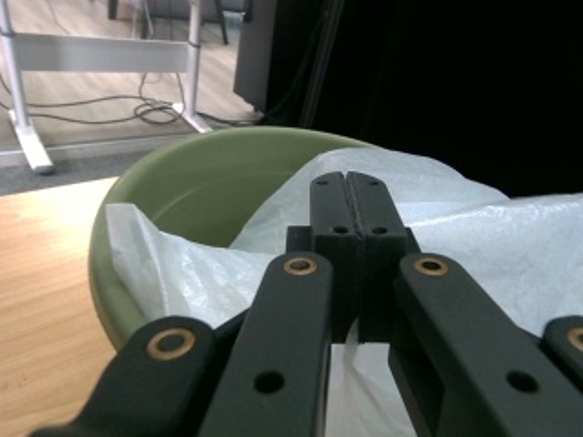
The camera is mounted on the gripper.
How much extra depth does the surface at [239, 155] have over the surface at [122, 263]?
1) 11.9cm
2) 6.4cm
Answer: 1)
How far is the bag at [516, 246] from me, looking through this camera?
1) 6.6cm
2) 28.0cm
3) 57.7cm
4) 13.6cm
Answer: 4)
What is the distance between the camera and the surface at [77, 374]?
1) 17.5cm
2) 10.1cm
3) 30.5cm
Answer: 3)
Would you say the surface at [494, 274] is behind the surface at [248, 51], depth-wise, from the camera's view?
1) No
2) Yes
Answer: 1)
the surface at [71, 192] vs the surface at [26, 385], which is further away
1) the surface at [26, 385]
2) the surface at [71, 192]
Answer: 2)
Give me the direct distance from the bag at [516, 246] to the surface at [71, 192].
1) 26.7cm
2) 48.3cm
3) 87.3cm
Answer: 2)
